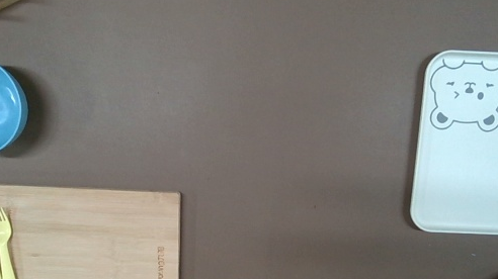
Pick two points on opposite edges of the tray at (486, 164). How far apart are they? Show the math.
Real span ≈ 26.8 cm
Edges: (483, 232), (490, 53)
Apparent span = √((490 − 483)² + (232 − 53)²) = 179 px
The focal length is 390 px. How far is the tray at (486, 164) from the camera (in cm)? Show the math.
Distance = focal length × real span / apparent span = 390 × 26.8 / 179 = 58.4 cm
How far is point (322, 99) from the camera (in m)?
0.577
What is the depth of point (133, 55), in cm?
57.0
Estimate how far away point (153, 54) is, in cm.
57.0
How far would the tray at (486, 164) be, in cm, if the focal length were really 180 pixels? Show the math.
Distance = focal length × real span / apparent span = 180 × 26.8 / 179 = 26.9 cm
